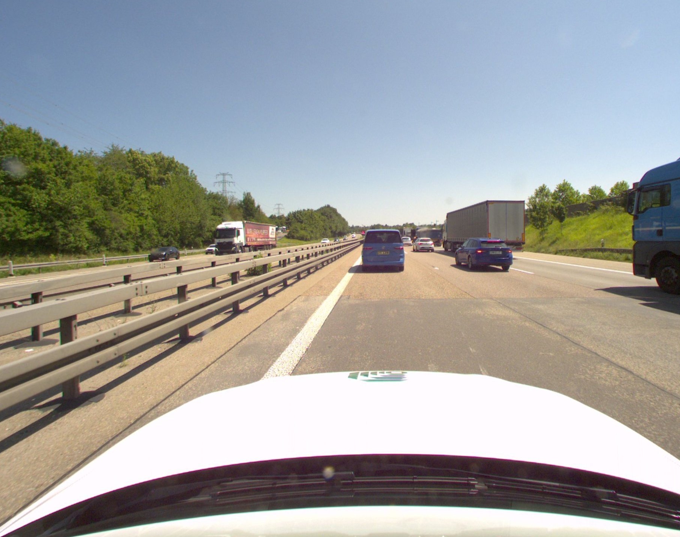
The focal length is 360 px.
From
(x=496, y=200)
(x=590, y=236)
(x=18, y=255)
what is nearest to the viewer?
(x=496, y=200)

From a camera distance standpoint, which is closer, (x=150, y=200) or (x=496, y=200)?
(x=496, y=200)

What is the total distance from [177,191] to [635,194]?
66837 millimetres

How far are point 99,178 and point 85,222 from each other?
9.48 m

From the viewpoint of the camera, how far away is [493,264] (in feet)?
48.7

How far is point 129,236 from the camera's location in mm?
49238

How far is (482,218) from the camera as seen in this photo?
2439 cm

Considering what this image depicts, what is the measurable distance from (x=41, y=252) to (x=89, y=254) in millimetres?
5426

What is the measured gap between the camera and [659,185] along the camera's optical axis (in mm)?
8998

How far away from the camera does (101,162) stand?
2430 inches

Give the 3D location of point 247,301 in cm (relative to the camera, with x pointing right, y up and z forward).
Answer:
(-217, -76, 913)

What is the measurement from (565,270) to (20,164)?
4292 centimetres

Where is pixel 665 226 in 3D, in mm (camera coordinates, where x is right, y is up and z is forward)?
(8636, 1082, 8774)

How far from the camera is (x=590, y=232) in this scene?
1272 inches

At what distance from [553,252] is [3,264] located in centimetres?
4460

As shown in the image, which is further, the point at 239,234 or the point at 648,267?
the point at 239,234

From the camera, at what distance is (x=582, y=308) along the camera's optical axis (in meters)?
7.15

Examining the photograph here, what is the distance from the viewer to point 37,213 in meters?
35.3

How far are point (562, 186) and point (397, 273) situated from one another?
68383 mm

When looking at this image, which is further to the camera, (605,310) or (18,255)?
(18,255)

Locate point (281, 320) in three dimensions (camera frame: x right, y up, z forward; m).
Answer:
(-1.05, -0.93, 7.01)

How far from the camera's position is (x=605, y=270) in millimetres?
14878

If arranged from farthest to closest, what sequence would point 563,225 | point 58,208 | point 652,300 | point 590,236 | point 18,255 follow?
point 563,225, point 58,208, point 18,255, point 590,236, point 652,300
